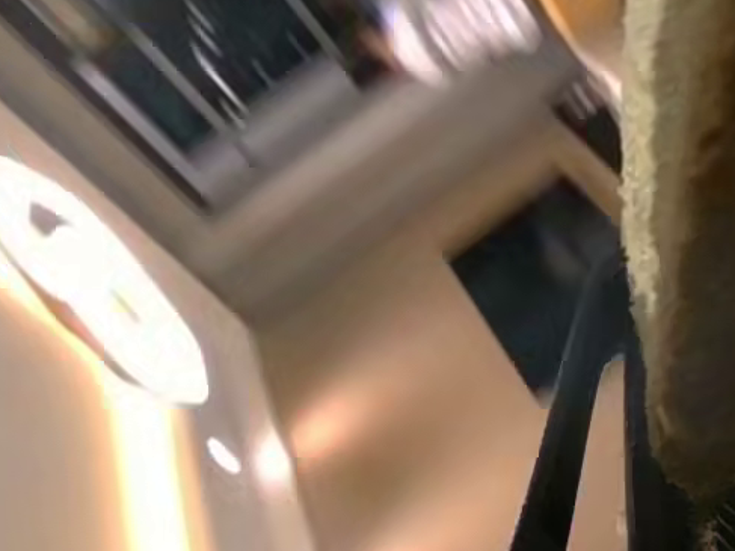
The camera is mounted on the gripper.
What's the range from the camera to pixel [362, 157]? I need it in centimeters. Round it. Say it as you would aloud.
Five hundred nine centimetres.
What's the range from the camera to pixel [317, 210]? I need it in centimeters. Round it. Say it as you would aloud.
Five hundred twenty centimetres.
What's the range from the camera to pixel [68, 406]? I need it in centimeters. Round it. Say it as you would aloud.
Three hundred eighty-four centimetres.
